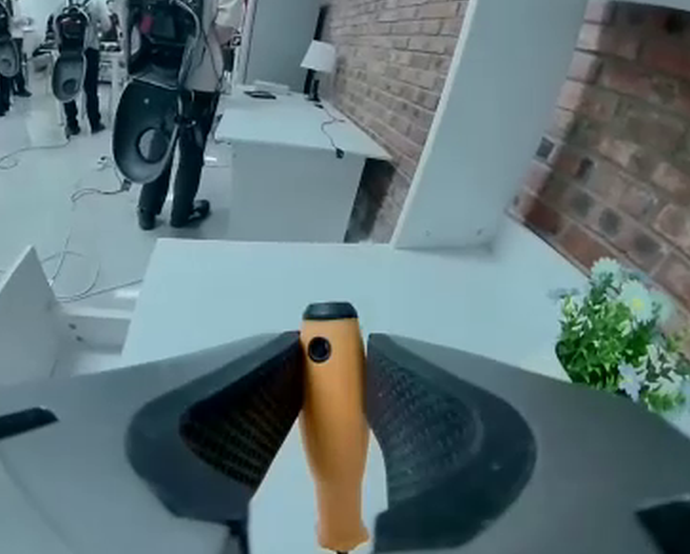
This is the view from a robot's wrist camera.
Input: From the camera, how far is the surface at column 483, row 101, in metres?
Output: Looks like 0.332 metres.
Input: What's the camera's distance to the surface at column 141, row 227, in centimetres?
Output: Around 143.2 centimetres.
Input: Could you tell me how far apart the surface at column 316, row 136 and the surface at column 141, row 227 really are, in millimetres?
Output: That's roughly 1200 millimetres.
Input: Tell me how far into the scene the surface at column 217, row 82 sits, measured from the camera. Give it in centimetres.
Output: Its depth is about 101.0 centimetres.
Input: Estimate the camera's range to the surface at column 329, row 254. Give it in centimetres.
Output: The depth is 43.0 centimetres.
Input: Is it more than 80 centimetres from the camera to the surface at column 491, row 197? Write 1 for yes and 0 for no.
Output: 0
